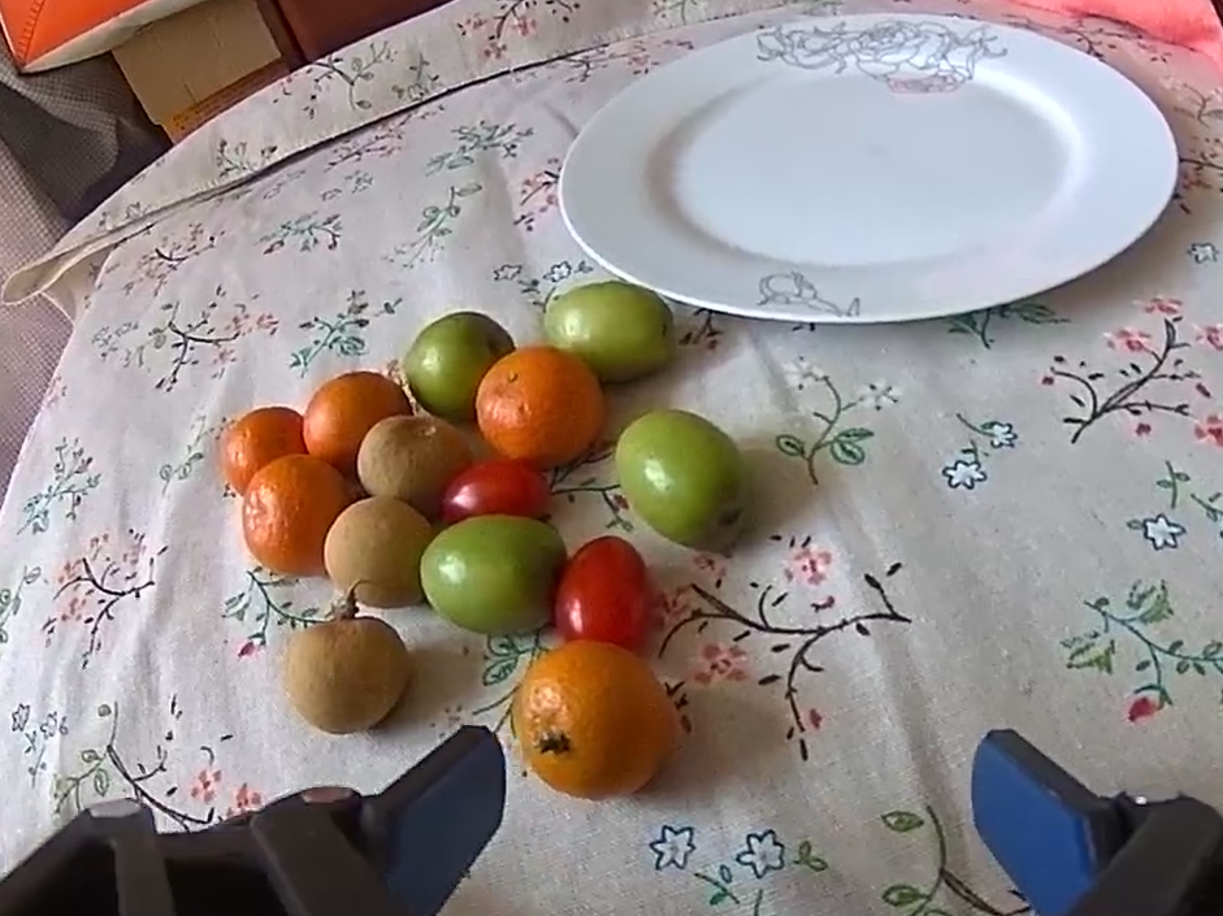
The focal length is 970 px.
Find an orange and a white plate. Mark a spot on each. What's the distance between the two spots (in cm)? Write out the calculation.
Orange: at (536, 403), depth ≈ 23.7 cm
White plate: at (861, 168), depth ≈ 30.6 cm
Difference across the image ≈ 12.7 cm
Depth difference = 30.6 - 23.7 = 6.9 cm
Straight-line distance = √(difference across the image² + depth difference²) = √(12.7² + 6.9²) = 14.5 cm
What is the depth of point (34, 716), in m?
0.240
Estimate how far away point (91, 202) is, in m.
0.541
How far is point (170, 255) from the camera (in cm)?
39.5
